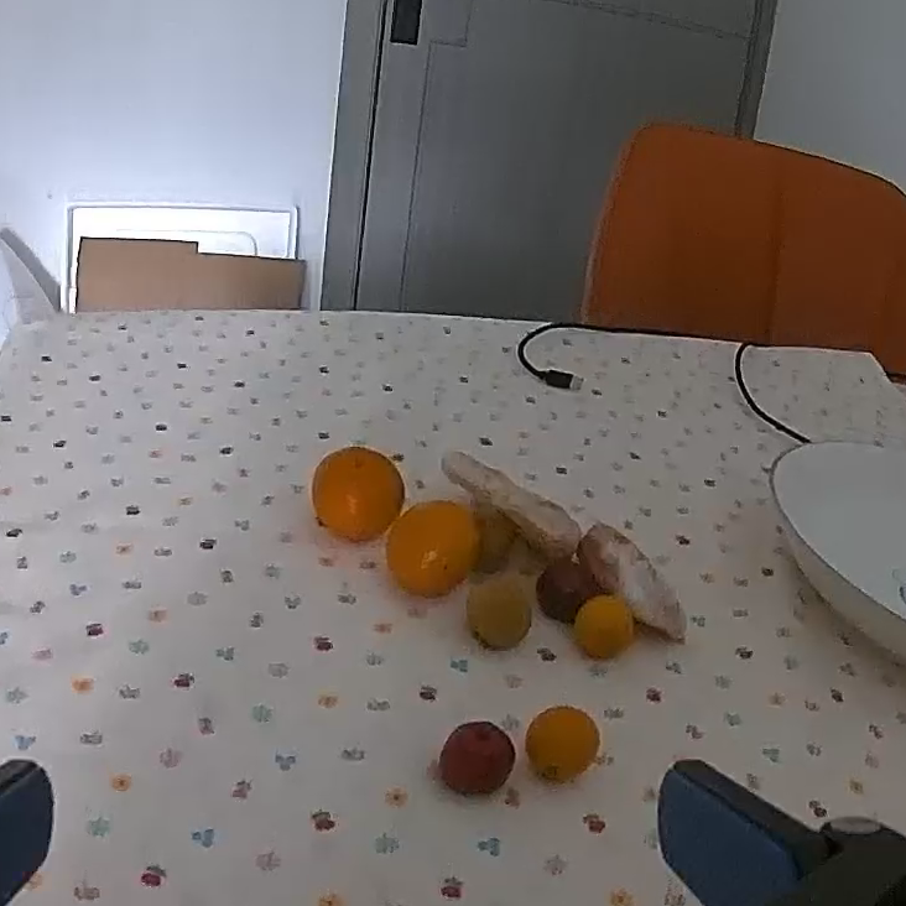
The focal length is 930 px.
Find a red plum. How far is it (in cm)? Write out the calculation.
Location: (475, 756)
Endpoints: (458, 796), (494, 724)
Apparent size = sqrt((494 - 458)^2 + (796 - 724)^2) = 80 px
Actual size: about 2.7 cm
Distance from the camera = focal length * actual size / apparent size = 930 * 2.7 / 80 = 31.4 cm
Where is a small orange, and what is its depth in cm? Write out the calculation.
Location: (563, 743)
Endpoints: (528, 755), (599, 732)
Apparent size = sqrt((599 - 528)^2 + (755 - 732)^2) = 75 px
Actual size: about 2.6 cm
Distance from the camera = focal length * actual size / apparent size = 930 * 2.6 / 75 = 32.2 cm
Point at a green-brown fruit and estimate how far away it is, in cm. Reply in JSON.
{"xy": [499, 609], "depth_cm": 36.1}
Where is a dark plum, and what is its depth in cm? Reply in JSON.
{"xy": [566, 586], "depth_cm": 38.0}
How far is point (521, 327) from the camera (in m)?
0.68
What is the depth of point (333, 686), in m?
0.34
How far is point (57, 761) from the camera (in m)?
0.29
